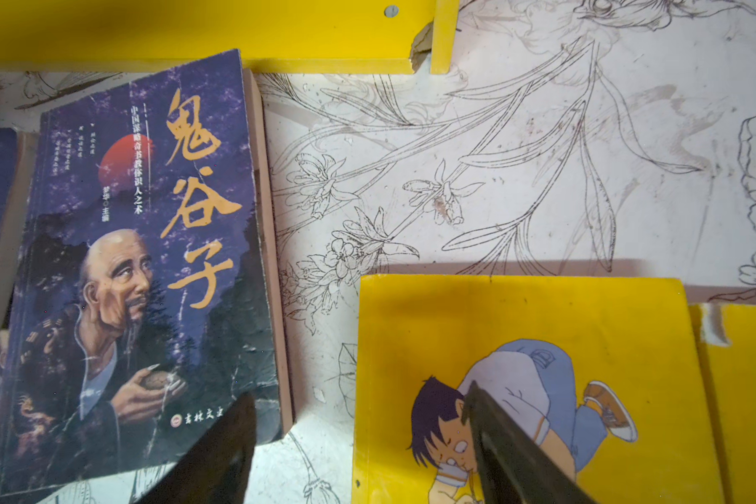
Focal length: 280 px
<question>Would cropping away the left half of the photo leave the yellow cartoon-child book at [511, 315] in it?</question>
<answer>yes</answer>
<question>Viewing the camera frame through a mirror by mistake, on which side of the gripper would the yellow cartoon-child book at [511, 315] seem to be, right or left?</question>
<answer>left</answer>
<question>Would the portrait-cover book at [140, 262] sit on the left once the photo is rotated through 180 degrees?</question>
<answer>no</answer>
